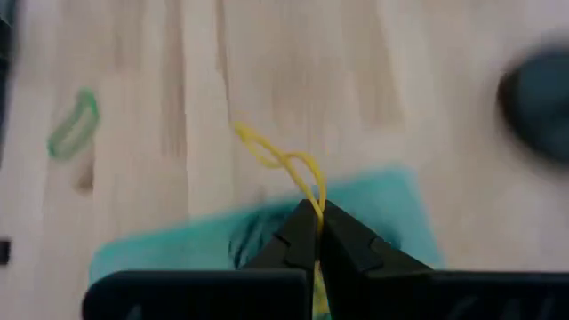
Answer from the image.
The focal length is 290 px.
Question: Of the two, the point at (284, 278) and the point at (303, 228), which is closest to the camera?
Answer: the point at (284, 278)

Question: Say how far the point at (303, 228) is from the point at (284, 278). (Unit: mm) A rough figure will do. Spell it out.
Answer: forty-five millimetres

Question: More than 170 millimetres between the camera and the point at (461, 148)?
Answer: yes

Question: What's the range from the camera to the point at (481, 205)? (Unit: mm) A rough figure will do. Spell it out.
Answer: two hundred ninety-eight millimetres

